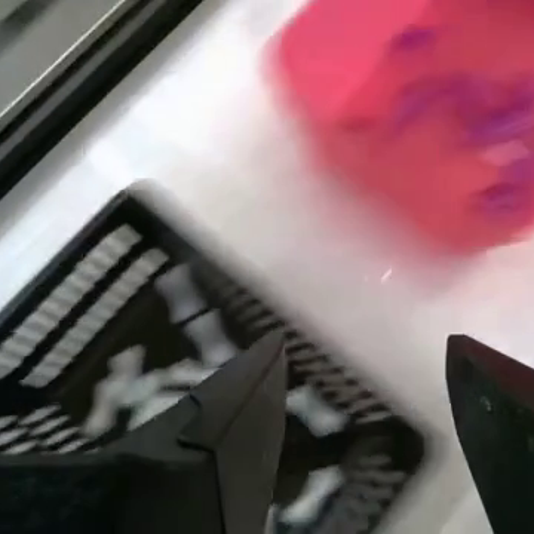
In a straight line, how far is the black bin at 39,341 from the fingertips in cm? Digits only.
15
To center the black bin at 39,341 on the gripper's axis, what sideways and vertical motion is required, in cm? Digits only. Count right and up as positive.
[-13, -4]
